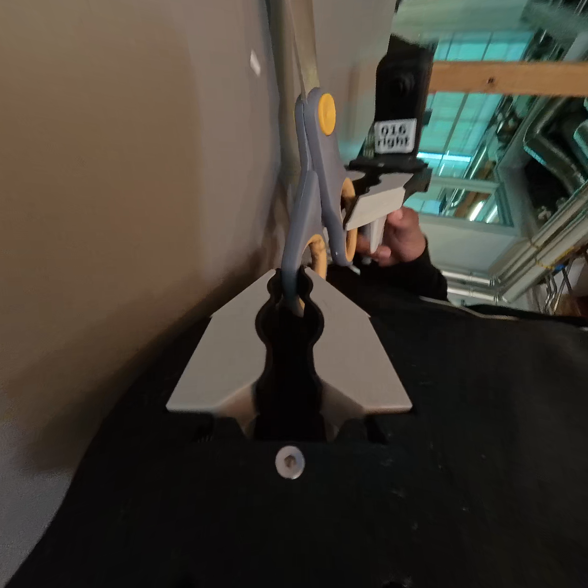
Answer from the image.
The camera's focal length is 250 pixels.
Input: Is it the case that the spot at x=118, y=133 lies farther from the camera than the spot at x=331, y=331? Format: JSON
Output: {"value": false}
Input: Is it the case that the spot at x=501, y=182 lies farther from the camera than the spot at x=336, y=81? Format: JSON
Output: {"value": true}
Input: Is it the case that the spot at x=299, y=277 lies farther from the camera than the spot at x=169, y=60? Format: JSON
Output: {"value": true}
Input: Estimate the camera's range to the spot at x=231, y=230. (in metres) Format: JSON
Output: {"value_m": 0.119}
